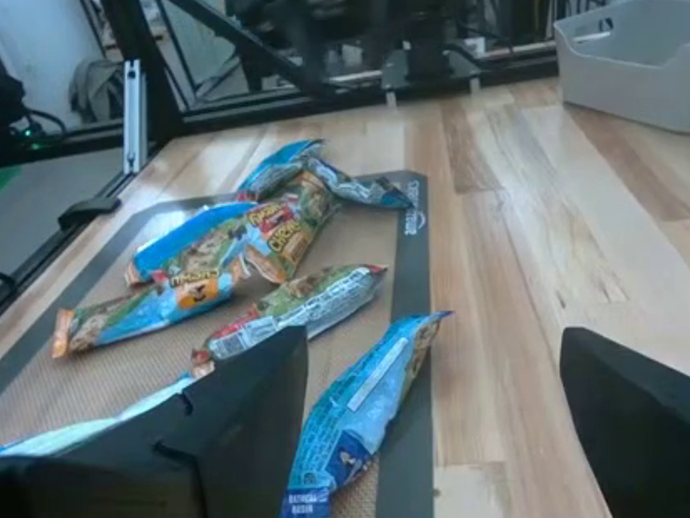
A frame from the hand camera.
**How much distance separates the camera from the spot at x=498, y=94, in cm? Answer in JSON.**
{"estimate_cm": 65.6}

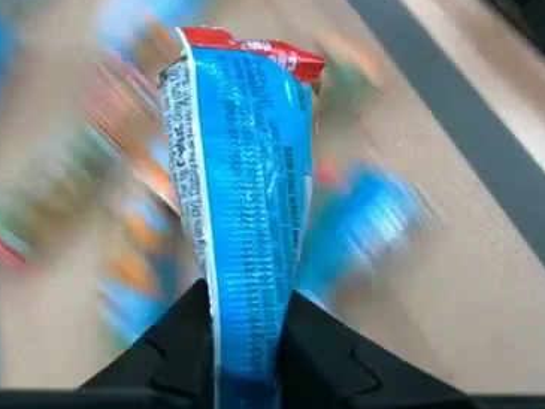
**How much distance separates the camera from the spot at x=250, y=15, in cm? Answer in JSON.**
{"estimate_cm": 33.4}

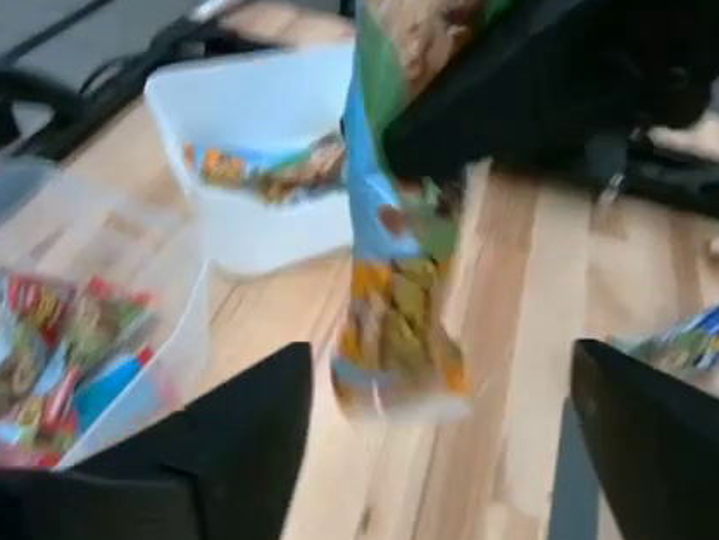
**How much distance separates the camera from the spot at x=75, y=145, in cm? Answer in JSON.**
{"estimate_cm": 45.3}

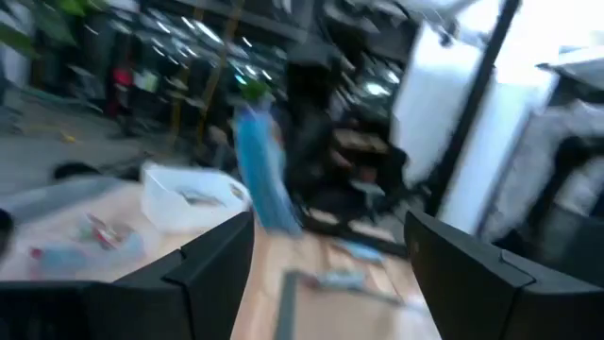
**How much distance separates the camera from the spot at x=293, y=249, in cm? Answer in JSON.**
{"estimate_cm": 64.6}

